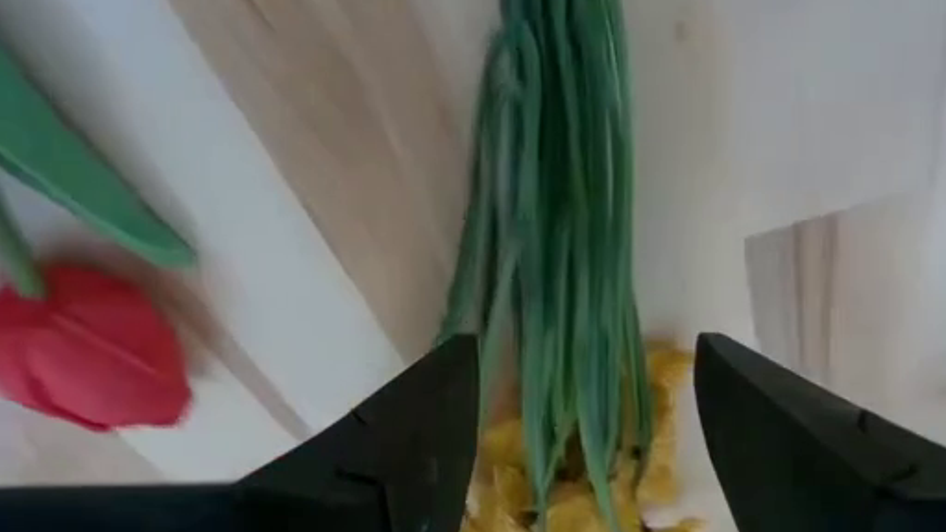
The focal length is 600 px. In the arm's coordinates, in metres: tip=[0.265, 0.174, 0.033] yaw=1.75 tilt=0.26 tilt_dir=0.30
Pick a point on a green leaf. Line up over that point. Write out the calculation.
Green leaf: at (61, 165)
Where the gripper would land: (577, 280)
Gap right in the image ≈ -0.102 m
Gap up in the image ≈ 0.027 m
Image right, in the arm's axes = (cos(yaw), sin(yaw)) = (cos(1.75), sin(1.75)) = (-0.178, 0.984)
Image up, in the arm's axes = (-sin(yaw), cos(yaw)) = (-0.984, -0.178)
Move = gap right * image right + gap up * image up = -0.102 * (-0.178, 0.984) + 0.027 * (-0.984, -0.178) = (-0.008, -0.105) m
New position = tip + move = (0.265, 0.174) + (-0.008, -0.105) = (0.257, 0.069) m
Distance to move = sqrt((-0.008)^2 + (-0.105)^2) = 0.105 m
Lined up to begin with (within 0.02 m)? 0.105 >= 0.02, so no
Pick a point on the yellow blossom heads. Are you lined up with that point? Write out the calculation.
Yellow blossom heads: at (570, 525)
Where the gripper would land: (577, 280)
Gap right in the image ≈ -0.001 m
Gap up in the image ≈ -0.071 m
Image right, in the arm's axes = (cos(yaw), sin(yaw)) = (cos(1.75), sin(1.75)) = (-0.178, 0.984)
Image up, in the arm's axes = (-sin(yaw), cos(yaw)) = (-0.984, -0.178)
Move = gap right * image right + gap up * image up = -0.001 * (-0.178, 0.984) + (-0.071) * (-0.984, -0.178) = (0.070, 0.012) m
New position = tip + move = (0.265, 0.174) + (0.070, 0.012) = (0.335, 0.186) m
Distance to move = sqrt(0.070^2 + 0.012^2) = 0.071 m
Lined up (within 0.02 m)? 0.071 >= 0.02, so no
